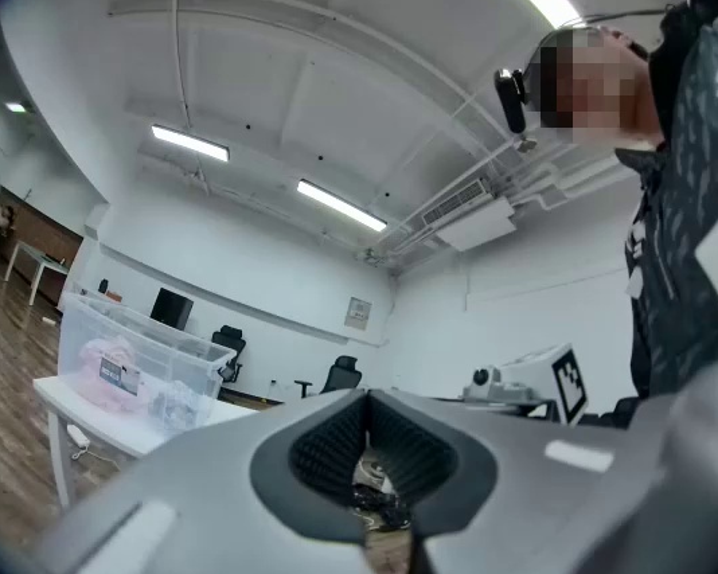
Point x=348, y=250 to point x=276, y=280, how far, in feet? A rough figure will do. Leave out the unit.
Answer:
5
How far back from point x=469, y=293 is point x=352, y=274 along the optical axis, in feet? A rough figure will do. Leave out the unit.
Answer:
5
How much greater is the camera distance to point x=276, y=280 than to point x=287, y=170, in feet? A rough figure will do. Leave out the unit.
Answer:
3
Give me the depth of point x=358, y=168. I need it in feet. A rough figure will do. Leave out the unit.
Answer:
8
Need depth of point x=348, y=250 from the camera. I need it in feet. A rough figure will do. Leave out the unit.
Answer:
13
Give the depth of point x=369, y=289 relative to the camera. I need it in feet. A rough figure will do. Leave out the unit.
Answer:
13
Please estimate how far point x=469, y=293 lies from point x=352, y=274. I need it in feet. A rough figure will do. Leave out the unit.
Answer:
7
Estimate, in the real 3D scene, the distance from point x=369, y=289 to point x=358, y=168. I need it in feet. A rough figure will do. Leave out the unit.
Answer:
7
